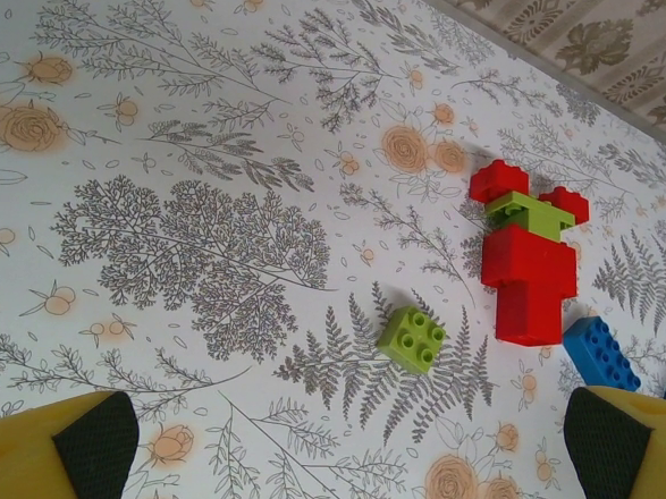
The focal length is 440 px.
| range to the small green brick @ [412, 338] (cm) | 27.3 |
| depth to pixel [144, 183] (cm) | 25.9 |
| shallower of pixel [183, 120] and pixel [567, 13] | pixel [183, 120] |
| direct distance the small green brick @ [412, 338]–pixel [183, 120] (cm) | 19.7 |
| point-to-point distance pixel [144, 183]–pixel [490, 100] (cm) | 29.7 |
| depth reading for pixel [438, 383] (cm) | 29.7 |
